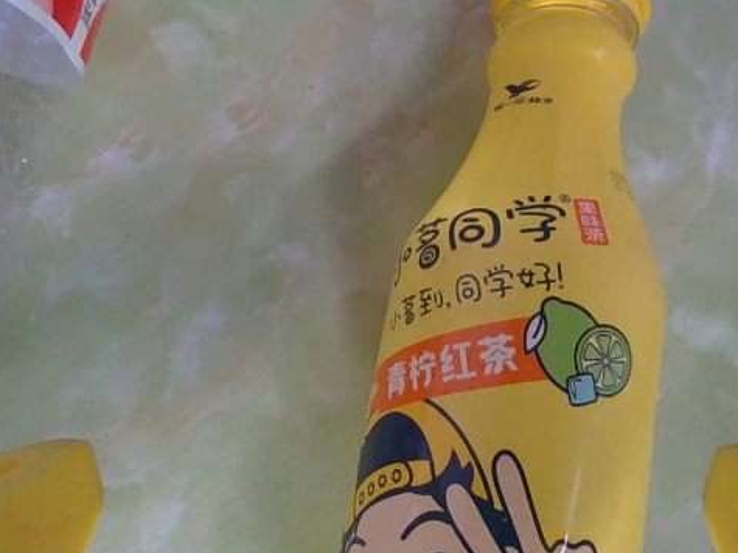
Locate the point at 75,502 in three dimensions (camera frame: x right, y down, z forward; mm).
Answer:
(-44, 34, 96)

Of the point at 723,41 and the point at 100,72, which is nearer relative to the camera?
the point at 100,72

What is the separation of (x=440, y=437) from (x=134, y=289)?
0.100 meters

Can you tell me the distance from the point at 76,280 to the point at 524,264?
116mm

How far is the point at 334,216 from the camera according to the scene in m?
0.179

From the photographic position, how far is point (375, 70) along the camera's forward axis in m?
0.183

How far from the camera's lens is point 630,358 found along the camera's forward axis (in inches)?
4.23

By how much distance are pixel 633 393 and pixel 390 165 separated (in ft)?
0.335

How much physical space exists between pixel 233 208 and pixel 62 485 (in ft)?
0.311

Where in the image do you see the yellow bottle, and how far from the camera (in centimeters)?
(519, 339), 10.7 centimeters

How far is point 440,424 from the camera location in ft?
0.345

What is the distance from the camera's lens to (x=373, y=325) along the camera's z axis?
0.181 metres

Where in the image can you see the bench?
(240,261)

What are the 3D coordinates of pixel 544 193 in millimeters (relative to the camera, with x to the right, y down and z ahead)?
(37, -17, 125)

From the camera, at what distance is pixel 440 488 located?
0.328 ft

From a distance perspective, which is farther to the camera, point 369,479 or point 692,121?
point 692,121

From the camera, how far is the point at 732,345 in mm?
211

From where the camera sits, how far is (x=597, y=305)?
0.109 meters

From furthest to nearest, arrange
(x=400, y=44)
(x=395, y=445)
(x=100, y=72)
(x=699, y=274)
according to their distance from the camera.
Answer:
1. (x=699, y=274)
2. (x=400, y=44)
3. (x=100, y=72)
4. (x=395, y=445)
